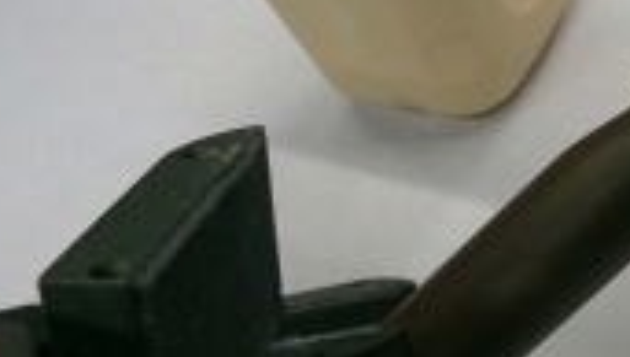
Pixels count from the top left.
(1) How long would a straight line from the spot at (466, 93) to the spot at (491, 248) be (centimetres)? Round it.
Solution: About 15 centimetres.
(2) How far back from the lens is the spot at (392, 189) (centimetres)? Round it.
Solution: About 27 centimetres.
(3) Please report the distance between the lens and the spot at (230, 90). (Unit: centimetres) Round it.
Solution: About 36 centimetres.
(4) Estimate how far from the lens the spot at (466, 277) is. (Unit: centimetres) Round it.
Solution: About 11 centimetres.
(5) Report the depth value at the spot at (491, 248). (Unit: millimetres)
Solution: About 109 millimetres.
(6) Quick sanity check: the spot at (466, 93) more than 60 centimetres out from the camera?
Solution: No.
